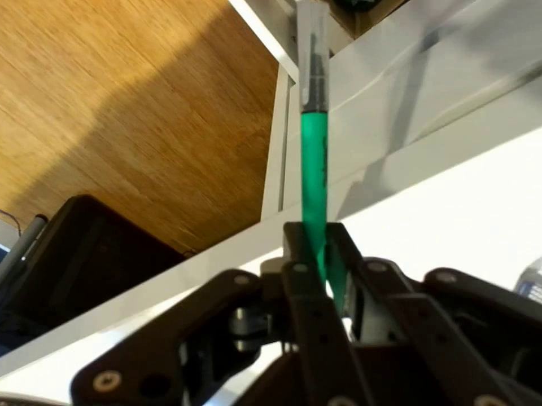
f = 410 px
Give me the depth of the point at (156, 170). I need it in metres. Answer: 1.154 meters
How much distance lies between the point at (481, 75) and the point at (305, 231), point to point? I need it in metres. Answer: 0.140 meters
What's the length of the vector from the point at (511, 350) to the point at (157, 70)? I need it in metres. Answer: 0.968 meters
